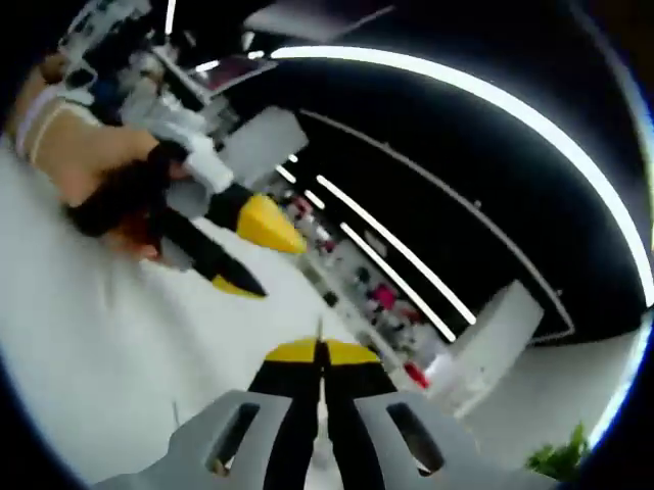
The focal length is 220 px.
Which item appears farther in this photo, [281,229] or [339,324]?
[339,324]

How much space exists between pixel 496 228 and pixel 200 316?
2.850m

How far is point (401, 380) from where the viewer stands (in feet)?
0.611

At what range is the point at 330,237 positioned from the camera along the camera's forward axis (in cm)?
595.3

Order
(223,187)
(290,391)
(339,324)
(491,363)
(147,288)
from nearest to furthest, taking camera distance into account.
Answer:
(290,391) → (223,187) → (147,288) → (339,324) → (491,363)

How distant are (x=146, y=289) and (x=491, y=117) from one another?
2.419m

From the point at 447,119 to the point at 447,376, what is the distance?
254.6 cm

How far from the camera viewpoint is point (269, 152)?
173.04 inches

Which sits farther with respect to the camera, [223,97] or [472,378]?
[223,97]

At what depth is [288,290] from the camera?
0.635 m

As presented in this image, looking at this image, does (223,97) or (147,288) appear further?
(223,97)

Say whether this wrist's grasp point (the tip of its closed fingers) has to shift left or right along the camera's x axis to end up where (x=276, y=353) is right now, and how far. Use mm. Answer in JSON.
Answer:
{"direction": "left", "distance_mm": 34}

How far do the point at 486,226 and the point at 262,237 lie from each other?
282.6 centimetres

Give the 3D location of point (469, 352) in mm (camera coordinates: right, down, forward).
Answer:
(1709, 1279, 1904)

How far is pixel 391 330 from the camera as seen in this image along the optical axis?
155.47 inches

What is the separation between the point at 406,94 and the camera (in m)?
2.015

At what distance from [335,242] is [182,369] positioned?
587.3cm

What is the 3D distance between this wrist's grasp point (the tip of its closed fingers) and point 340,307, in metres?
2.330

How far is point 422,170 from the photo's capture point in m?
2.578

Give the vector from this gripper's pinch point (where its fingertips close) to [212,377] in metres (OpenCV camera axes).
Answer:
(-0.107, 0.058, 0.014)

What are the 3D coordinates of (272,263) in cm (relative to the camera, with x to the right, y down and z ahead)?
(-17.4, 6.5, 71.1)

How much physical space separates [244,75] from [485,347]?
3.102 m

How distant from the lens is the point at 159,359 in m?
0.107

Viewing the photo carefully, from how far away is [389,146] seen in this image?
287.0 centimetres

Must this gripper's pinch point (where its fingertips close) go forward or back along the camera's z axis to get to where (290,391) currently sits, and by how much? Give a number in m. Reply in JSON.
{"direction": "back", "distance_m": 0.063}

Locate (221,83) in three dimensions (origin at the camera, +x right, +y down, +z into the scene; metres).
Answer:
(-0.309, -0.484, 0.462)

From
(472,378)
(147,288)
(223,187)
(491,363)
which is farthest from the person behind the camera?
(491,363)
